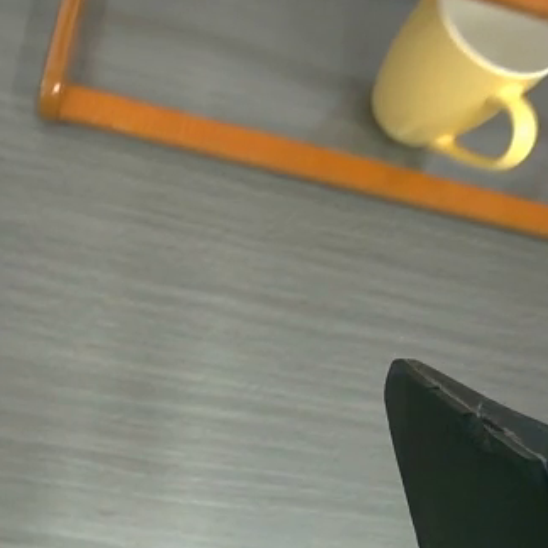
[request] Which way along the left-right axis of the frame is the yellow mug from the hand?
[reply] right
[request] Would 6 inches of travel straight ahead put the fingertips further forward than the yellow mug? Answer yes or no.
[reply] no
